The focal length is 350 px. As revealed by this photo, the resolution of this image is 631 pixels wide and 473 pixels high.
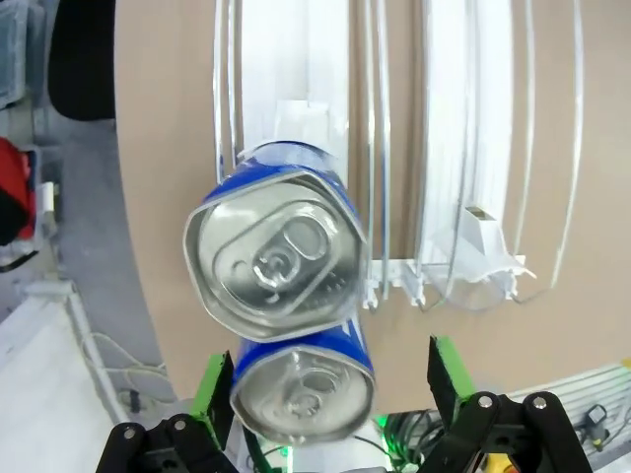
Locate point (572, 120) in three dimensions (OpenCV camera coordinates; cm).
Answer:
(19.7, -10.5, 21.9)

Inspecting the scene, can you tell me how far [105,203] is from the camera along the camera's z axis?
1.112 meters

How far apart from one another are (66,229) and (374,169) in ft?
4.509

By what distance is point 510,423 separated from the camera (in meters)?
0.087

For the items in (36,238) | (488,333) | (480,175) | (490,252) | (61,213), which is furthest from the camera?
(61,213)

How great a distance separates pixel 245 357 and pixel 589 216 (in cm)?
30.2

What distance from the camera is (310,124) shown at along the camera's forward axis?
0.209 m

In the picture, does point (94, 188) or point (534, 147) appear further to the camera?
point (94, 188)

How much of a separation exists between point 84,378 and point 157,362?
392 mm

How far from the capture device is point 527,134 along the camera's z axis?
223 mm

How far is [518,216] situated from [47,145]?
145.6cm

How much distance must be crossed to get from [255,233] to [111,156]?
4.063 ft

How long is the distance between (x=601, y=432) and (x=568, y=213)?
720 millimetres

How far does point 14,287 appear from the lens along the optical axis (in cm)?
121.4

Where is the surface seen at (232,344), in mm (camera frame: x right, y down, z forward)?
(-73, 73, 276)

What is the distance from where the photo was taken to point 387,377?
300 millimetres

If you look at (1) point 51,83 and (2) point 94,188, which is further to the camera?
(2) point 94,188

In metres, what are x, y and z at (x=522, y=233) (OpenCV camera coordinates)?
(0.159, -0.017, 0.254)

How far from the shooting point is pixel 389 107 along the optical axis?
212 mm

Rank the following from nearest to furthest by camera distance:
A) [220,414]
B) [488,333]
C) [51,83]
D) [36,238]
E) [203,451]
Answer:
[203,451] → [220,414] → [488,333] → [51,83] → [36,238]

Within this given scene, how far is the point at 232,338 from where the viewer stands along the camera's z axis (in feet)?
0.895

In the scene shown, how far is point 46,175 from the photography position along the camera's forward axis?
3.422ft

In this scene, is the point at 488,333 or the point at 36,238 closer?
the point at 488,333
